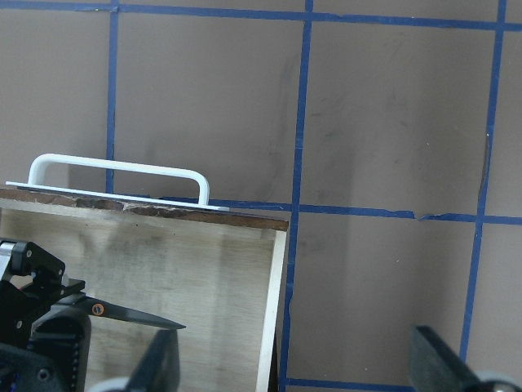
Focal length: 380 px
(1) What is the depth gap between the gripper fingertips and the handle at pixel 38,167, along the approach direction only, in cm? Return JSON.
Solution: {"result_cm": 19.0}
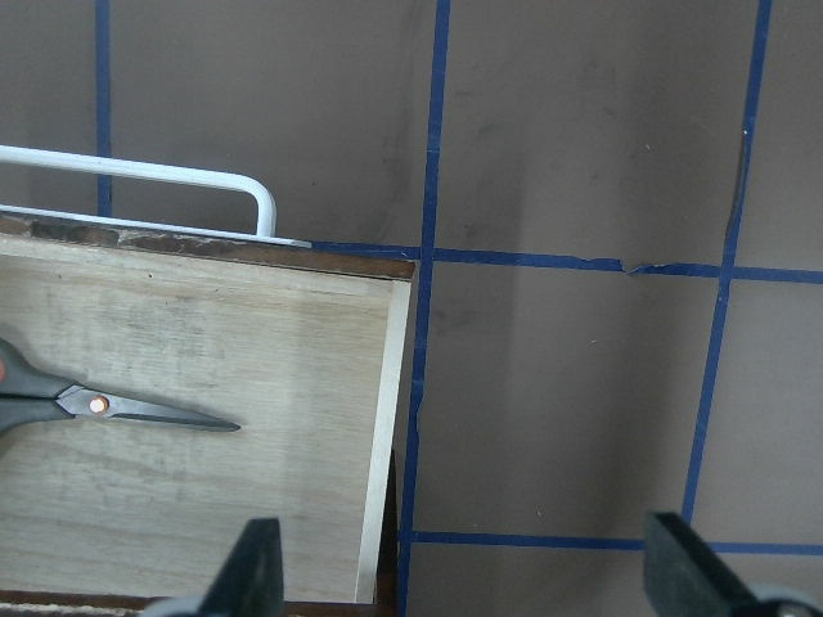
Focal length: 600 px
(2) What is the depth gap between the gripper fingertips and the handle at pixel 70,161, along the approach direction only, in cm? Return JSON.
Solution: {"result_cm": 15.1}
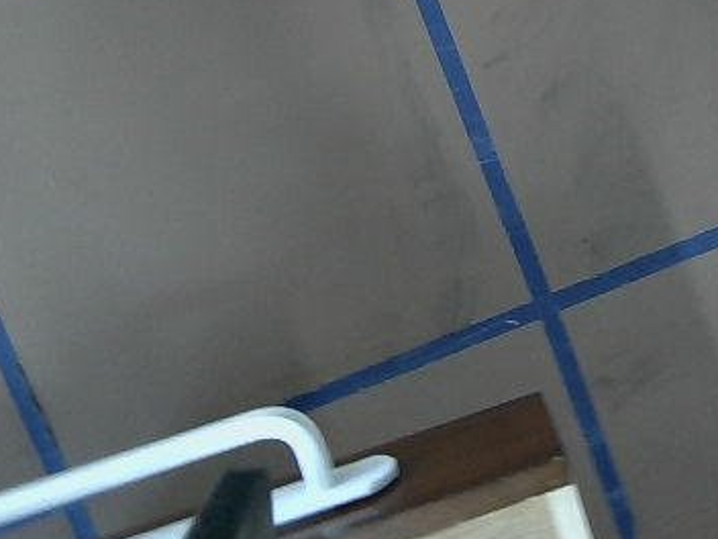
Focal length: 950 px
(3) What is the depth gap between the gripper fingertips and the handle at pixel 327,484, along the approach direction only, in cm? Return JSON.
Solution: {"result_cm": 14.1}
